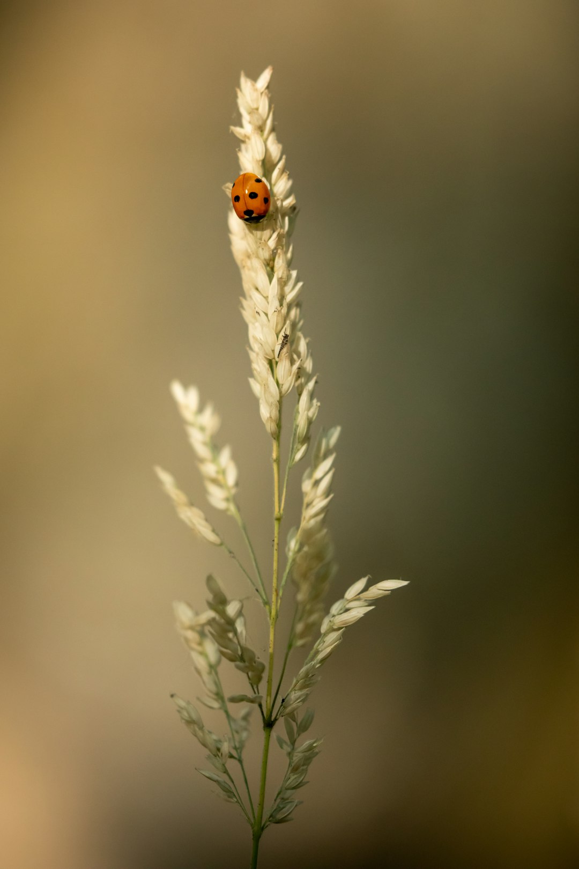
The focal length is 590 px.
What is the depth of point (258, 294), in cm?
9.0
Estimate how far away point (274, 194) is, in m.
0.089
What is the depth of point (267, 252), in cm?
8.9
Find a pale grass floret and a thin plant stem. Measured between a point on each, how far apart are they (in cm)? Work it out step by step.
Pale grass floret: at (222, 487), depth ≈ 8.8 cm
Thin plant stem: at (272, 648), depth ≈ 8.7 cm
Offset in the image plane ≈ 2.5 cm
Depth offset = 8.8 − 8.7 = 0.1 cm
Total distance = √(offset in the image plane² + depth offset²) = √(2.5² + 0.1²) = 2.5 cm
